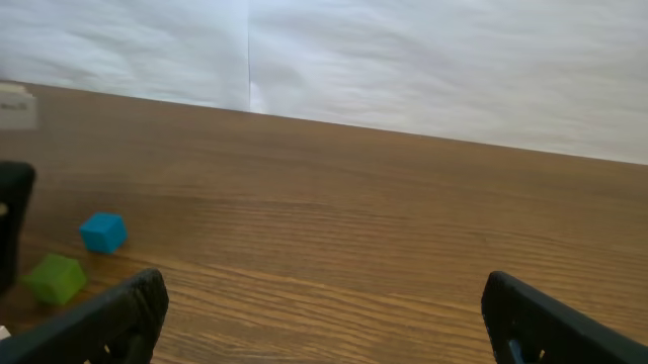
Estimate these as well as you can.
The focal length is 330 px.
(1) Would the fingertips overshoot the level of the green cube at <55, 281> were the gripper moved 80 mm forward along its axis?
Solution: No
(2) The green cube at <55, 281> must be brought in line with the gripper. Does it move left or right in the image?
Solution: Right
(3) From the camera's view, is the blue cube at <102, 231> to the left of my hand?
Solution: Yes
